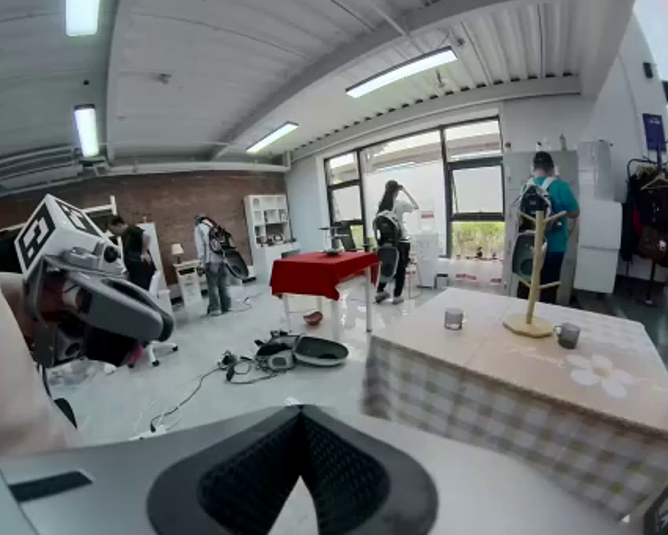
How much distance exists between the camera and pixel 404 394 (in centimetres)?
61.6

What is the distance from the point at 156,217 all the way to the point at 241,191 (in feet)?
6.160

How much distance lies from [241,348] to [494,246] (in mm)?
3826

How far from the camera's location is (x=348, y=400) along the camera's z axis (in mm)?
1403

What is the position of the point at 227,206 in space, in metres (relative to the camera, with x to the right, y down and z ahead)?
(-2.220, -1.317, 4.680)

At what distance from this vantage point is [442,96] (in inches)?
122.28

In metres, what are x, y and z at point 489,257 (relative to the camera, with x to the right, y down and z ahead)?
(2.429, -0.199, 3.444)

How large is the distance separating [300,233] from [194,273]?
8.888 feet

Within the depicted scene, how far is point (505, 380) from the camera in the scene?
410 millimetres

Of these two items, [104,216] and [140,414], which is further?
[104,216]

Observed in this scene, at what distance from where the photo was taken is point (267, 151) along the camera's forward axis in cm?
499.2

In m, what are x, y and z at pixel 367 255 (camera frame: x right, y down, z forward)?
(0.309, -0.112, 2.233)

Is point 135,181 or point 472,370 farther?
point 135,181

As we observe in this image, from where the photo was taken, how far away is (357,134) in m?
4.179

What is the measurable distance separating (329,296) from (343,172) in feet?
12.809

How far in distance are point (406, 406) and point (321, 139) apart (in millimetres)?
5130

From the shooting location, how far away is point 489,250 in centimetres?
348.2

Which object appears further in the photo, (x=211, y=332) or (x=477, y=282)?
(x=477, y=282)

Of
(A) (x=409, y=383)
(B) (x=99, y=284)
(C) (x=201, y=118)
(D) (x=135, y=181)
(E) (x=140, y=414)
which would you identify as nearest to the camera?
(B) (x=99, y=284)

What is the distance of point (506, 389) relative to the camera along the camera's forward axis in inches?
15.73

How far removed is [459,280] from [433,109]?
2.622m

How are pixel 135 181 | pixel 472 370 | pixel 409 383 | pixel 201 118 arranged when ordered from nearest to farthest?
1. pixel 472 370
2. pixel 409 383
3. pixel 201 118
4. pixel 135 181

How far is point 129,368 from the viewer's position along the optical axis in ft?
5.558
